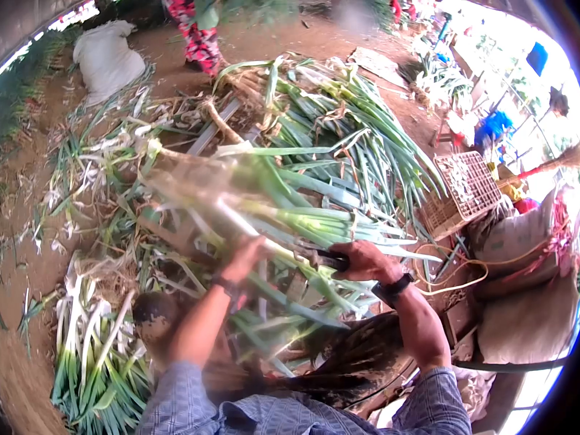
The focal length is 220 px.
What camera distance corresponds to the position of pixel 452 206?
83.2cm

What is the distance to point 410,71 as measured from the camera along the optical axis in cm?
170.3

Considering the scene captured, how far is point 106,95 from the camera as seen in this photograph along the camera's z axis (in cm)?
107.8

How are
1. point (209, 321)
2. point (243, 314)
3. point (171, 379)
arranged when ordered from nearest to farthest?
point (171, 379) → point (209, 321) → point (243, 314)

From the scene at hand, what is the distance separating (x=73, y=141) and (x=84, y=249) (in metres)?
0.775

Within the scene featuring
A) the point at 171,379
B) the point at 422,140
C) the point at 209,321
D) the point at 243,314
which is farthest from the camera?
the point at 422,140

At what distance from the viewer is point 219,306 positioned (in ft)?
1.334

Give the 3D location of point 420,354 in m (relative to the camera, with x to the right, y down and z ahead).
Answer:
(0.259, 0.260, 0.311)

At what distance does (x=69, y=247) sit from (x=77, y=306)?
1.418 feet

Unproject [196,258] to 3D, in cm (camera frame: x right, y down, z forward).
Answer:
(-26.6, 12.1, 59.3)

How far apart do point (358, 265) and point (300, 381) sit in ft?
0.985

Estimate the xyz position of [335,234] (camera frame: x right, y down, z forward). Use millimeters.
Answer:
(123, 47, 598)

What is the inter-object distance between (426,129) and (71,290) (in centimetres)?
228.1

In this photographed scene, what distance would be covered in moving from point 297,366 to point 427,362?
23.26 inches

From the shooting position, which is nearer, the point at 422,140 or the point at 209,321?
the point at 209,321

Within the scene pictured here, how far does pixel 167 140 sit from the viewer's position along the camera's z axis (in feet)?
3.380

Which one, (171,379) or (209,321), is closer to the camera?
(171,379)

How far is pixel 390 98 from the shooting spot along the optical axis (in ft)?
4.752

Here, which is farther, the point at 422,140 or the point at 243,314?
the point at 422,140

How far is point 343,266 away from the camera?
0.449 m

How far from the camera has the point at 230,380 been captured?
0.395 meters

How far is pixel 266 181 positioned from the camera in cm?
63.4

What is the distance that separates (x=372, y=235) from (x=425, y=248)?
0.567 meters
